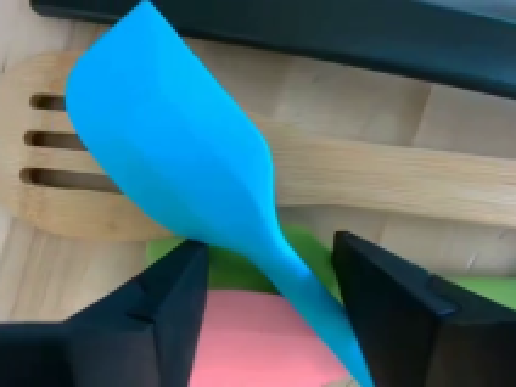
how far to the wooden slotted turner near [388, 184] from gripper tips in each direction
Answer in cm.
2.8 centimeters to the right / 2.4 centimeters up / 0.5 centimeters back
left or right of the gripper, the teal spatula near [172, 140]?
Left
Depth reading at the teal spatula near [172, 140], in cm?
7.4 centimeters
